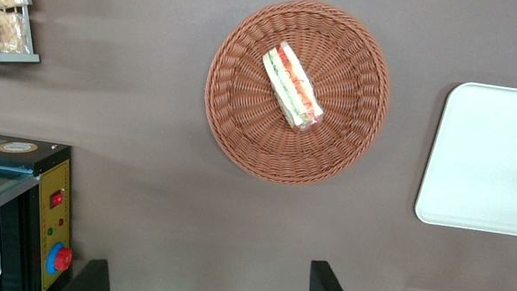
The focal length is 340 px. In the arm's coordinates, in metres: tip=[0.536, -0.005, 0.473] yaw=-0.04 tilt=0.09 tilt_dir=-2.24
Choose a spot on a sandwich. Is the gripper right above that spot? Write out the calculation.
Sandwich: pixel (291, 87)
Spot straight below the gripper: (243, 123)
Gap right in the picture ≈ 0.081 m
Gap up in the picture ≈ 0.063 m
Picture right, in the arm's axes = (cos(yaw), sin(yaw)) = (cos(-0.04), sin(-0.04)) = (0.999, -0.040)
Picture up, in the arm's axes = (-sin(yaw), cos(yaw)) = (0.040, 0.999)
Move = gap right × picture right + gap up × picture up = 0.081 × (0.999, -0.040) + 0.063 × (0.040, 0.999) = (0.083, 0.060) m
New position = tip + move = (0.536, -0.005) + (0.083, 0.060) = (0.619, 0.055) m
Length of the move = √(0.083² + 0.060²) = 0.102 m
Lined up (within 0.02 m)? 0.102 ≥ 0.02, so no
